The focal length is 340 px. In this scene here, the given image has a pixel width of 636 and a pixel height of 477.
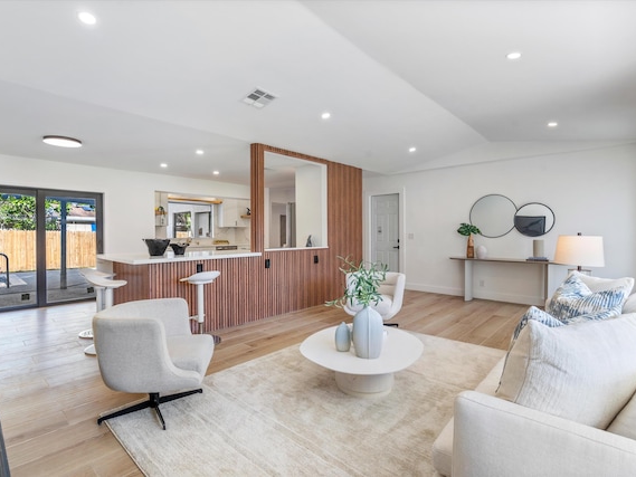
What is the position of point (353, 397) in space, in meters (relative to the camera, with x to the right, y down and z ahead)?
(0.26, 1.18, 2.55)

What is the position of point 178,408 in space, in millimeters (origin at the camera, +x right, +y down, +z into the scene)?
(-985, 1195, 2371)

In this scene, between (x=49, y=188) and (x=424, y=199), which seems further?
(x=424, y=199)

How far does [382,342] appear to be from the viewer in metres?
2.52

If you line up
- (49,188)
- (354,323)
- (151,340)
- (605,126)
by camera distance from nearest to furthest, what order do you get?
(151,340), (354,323), (605,126), (49,188)

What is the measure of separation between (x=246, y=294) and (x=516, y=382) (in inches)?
152

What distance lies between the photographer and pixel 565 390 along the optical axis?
3.74 feet

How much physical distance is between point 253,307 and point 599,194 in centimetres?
540

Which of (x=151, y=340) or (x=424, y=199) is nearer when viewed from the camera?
(x=151, y=340)

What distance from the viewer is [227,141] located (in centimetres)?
462

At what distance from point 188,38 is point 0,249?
5.00 meters

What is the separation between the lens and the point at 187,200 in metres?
7.78

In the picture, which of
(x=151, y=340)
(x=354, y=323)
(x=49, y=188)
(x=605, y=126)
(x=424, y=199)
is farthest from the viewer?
(x=424, y=199)

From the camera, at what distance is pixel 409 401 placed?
250 cm

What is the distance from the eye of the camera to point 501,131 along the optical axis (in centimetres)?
518

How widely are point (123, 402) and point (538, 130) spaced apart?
5.82 metres

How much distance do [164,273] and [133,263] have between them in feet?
1.20

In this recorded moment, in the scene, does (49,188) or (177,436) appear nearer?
(177,436)

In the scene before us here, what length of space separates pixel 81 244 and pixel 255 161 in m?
3.66

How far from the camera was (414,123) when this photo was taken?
4802 millimetres

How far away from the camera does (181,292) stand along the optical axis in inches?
160

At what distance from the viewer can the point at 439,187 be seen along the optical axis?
6.79 metres

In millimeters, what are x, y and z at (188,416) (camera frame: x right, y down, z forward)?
(-877, 1200, 2276)
